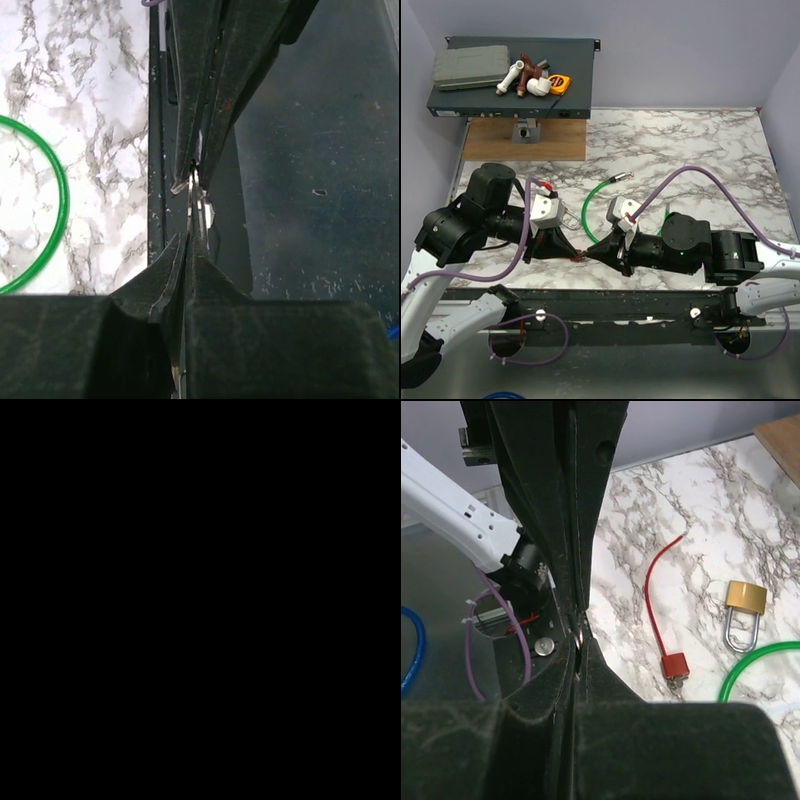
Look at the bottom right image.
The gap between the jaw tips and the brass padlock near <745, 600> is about 41.9 cm.
